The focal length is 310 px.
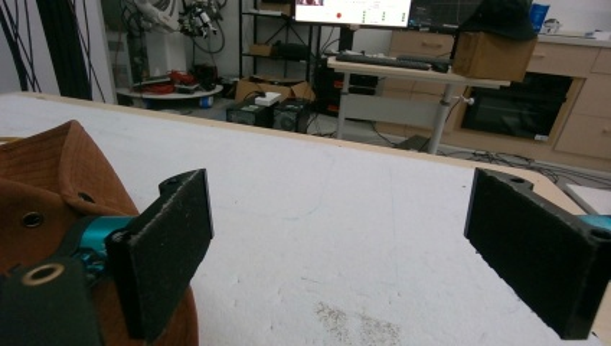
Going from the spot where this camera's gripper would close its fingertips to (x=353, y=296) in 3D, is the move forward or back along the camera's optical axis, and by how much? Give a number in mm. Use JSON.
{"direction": "forward", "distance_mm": 92}

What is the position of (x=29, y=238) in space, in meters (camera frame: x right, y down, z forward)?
(-0.131, 0.032, 0.148)

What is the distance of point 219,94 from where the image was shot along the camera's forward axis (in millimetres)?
3327

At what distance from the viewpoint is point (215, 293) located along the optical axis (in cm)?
19.7

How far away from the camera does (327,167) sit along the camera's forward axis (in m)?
0.38

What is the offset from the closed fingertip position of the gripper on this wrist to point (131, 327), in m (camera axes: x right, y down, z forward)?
(-0.044, 0.025, -0.050)

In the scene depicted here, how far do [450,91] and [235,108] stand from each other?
121.1 cm

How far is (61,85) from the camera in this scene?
1244mm

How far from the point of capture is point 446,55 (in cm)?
229.8

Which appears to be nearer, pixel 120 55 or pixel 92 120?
pixel 92 120

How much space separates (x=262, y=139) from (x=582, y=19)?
3072 millimetres

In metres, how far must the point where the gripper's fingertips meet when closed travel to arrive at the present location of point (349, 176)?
0.25

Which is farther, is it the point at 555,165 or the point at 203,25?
the point at 203,25

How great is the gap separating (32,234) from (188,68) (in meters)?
3.53

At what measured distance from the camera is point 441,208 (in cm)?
31.6

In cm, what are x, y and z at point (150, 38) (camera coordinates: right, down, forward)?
(-138.8, -120.3, 278.9)

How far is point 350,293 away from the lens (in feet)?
0.68

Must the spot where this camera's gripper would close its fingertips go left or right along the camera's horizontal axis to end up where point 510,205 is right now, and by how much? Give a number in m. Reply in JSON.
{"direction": "right", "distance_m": 0.044}

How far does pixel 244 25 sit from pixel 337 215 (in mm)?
3425

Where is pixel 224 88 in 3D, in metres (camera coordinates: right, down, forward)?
(-0.856, -0.881, 3.292)

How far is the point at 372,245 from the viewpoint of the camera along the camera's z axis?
252 millimetres

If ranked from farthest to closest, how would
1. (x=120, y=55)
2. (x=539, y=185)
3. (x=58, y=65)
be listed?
(x=120, y=55) → (x=58, y=65) → (x=539, y=185)

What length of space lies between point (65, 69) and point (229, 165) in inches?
50.64

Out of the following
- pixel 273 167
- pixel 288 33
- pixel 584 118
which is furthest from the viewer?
pixel 288 33

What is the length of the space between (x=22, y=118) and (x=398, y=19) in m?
1.63

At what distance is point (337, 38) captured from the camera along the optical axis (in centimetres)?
312.9

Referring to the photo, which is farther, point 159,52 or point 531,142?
point 159,52
